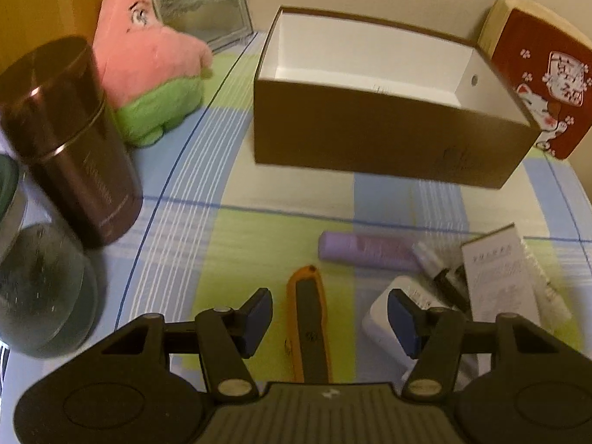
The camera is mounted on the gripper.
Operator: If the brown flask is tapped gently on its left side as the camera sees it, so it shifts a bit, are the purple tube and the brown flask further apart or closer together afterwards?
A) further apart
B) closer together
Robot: B)
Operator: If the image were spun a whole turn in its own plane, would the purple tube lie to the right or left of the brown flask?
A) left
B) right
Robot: B)
